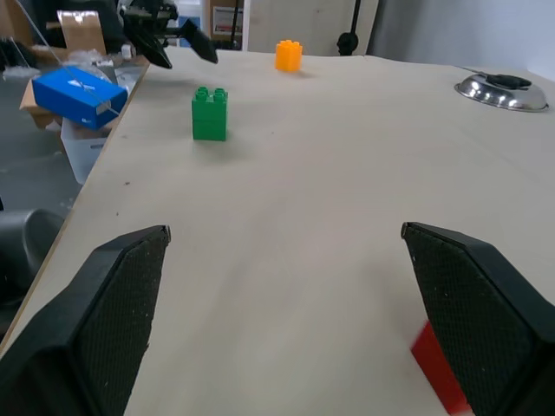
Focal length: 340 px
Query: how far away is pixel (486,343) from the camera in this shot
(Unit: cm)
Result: The depth is 6.7 cm.
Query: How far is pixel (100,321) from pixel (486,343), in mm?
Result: Close to 74 mm.
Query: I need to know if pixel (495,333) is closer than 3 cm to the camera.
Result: no
